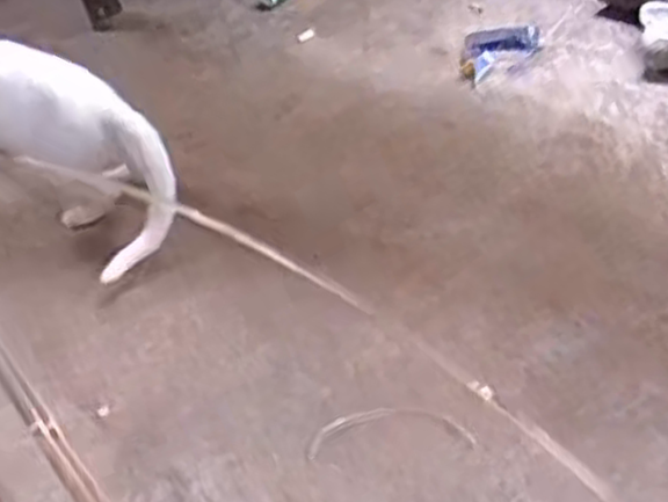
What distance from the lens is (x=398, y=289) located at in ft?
3.572

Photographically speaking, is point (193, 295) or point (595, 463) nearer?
point (595, 463)

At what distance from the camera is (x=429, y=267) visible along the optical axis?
3.619ft

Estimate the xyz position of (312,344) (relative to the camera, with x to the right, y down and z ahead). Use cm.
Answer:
(-2.3, 10.6, 105.6)

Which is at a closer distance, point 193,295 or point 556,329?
point 556,329

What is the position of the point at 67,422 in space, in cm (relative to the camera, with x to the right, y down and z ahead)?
(-28.6, 18.5, 103.3)

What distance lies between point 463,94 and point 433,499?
684 millimetres

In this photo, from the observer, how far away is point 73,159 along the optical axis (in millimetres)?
1149

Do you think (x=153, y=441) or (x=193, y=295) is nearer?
(x=153, y=441)

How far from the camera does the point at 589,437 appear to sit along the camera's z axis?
86.3 cm

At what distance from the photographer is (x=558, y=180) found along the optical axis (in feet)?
3.900

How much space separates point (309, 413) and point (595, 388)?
0.294 metres

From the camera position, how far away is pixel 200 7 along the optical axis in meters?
1.822

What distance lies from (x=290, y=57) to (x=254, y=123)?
18.2cm

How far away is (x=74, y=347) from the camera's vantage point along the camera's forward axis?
1.118 m

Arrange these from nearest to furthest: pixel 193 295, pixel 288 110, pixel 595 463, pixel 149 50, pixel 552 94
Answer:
pixel 595 463 → pixel 193 295 → pixel 552 94 → pixel 288 110 → pixel 149 50

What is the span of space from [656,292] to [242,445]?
470mm

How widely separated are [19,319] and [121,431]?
235mm

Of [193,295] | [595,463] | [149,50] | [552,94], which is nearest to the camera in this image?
[595,463]

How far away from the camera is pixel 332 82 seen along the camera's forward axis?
59.17 inches

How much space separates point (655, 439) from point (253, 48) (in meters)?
1.034

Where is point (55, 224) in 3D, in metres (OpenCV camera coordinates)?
(-0.379, -0.036, 1.310)

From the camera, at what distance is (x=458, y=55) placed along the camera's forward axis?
56.94 inches
